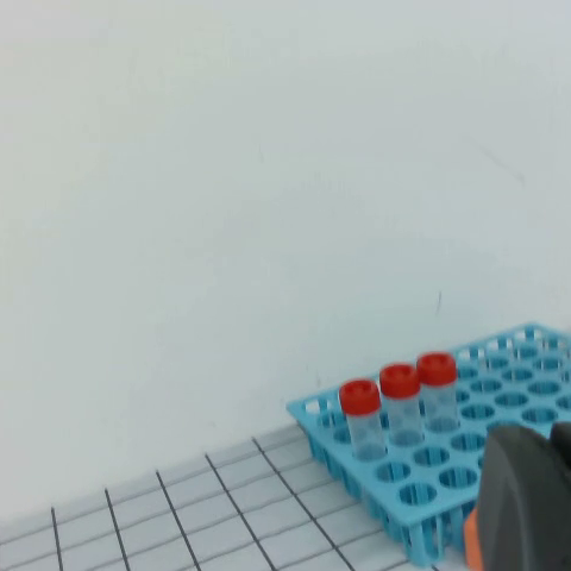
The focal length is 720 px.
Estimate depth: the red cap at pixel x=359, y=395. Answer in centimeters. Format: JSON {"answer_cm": 50.5}
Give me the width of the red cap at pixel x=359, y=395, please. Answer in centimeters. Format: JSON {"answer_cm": 2.7}
